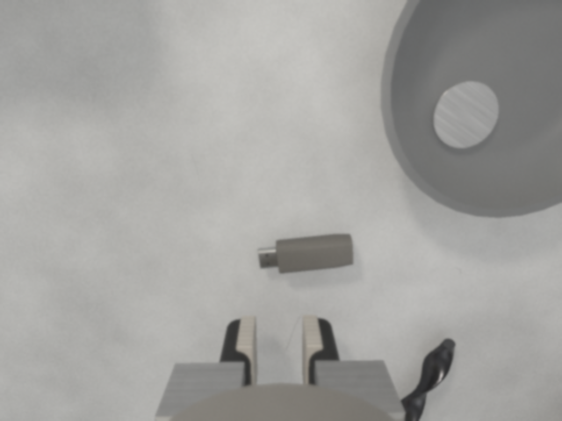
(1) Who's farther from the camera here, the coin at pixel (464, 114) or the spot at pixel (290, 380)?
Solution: the spot at pixel (290, 380)
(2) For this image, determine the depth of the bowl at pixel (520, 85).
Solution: approx. 11.7 cm
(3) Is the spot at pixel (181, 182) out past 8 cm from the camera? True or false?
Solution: true
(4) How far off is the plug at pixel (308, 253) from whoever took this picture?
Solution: approx. 13.1 cm
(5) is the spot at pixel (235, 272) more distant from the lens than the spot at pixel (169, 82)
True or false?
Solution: true
